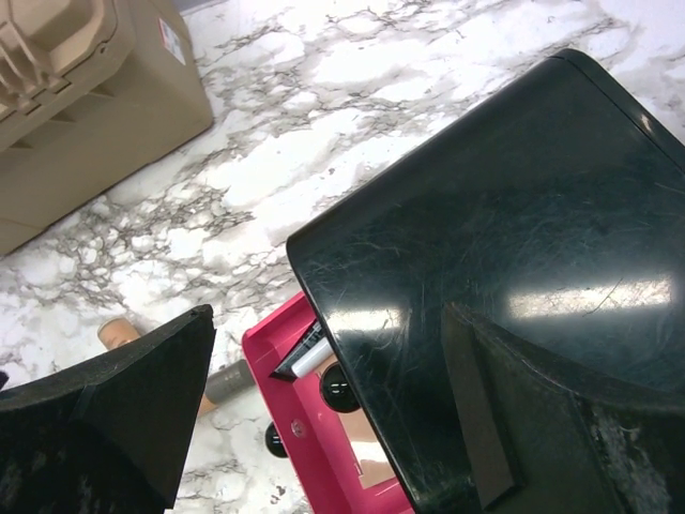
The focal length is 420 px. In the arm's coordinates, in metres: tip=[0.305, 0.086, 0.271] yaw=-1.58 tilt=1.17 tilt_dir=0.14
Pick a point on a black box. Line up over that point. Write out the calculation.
Black box: pixel (514, 214)
Where the gripper would land: (383, 333)
Gap right in the picture ≈ 0.069 m
Gap up in the picture ≈ 0.053 m
Picture right, in the arm's axes = (cos(yaw), sin(yaw)) = (cos(-1.58), sin(-1.58)) = (-0.009, -1.000)
Picture up, in the arm's axes = (-sin(yaw), cos(yaw)) = (1.000, -0.009)
Move = gap right · picture right + gap up · picture up = 0.069 · (-0.009, -1.000) + 0.053 · (1.000, -0.009) = (0.052, -0.069) m
New position = tip + move = (0.305, 0.086) + (0.052, -0.069) = (0.357, 0.017) m
Length of the move = √(0.052² + (-0.069)²) = 0.086 m
Lined up to begin with (within 0.02 m)? 0.086 ≥ 0.02, so no
